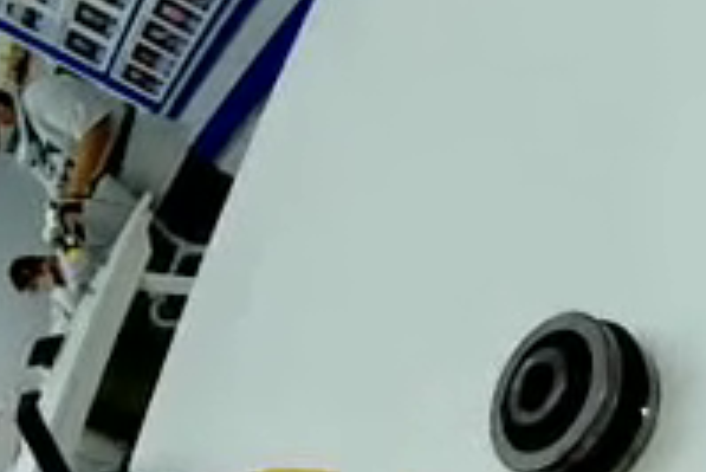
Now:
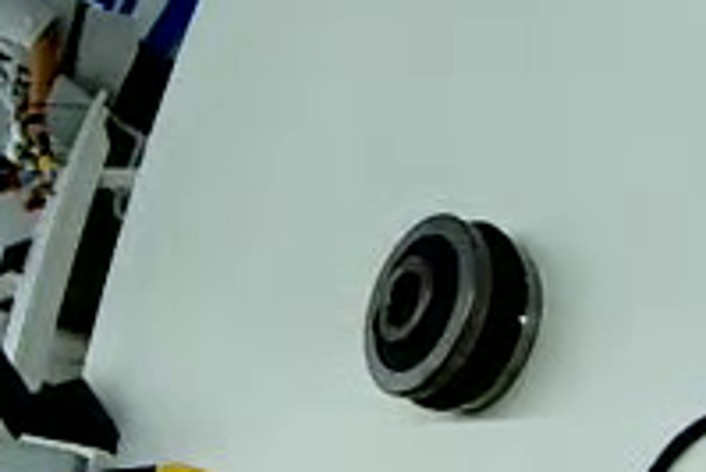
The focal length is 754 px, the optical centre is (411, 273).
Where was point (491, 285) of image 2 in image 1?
[621, 379]
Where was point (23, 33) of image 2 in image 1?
[74, 124]
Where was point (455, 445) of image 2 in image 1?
out of view
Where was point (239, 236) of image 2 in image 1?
[322, 337]
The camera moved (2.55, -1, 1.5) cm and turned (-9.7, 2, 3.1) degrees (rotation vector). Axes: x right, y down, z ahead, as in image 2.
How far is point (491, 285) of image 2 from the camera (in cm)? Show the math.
Match in image 1: (621, 379)
Lens distortion: too large to triangulate
Estimated depth ≈ 14.9 cm
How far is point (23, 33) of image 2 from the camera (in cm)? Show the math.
Match in image 1: (74, 124)
Lens distortion: too large to triangulate
Estimated depth ≈ 202.7 cm
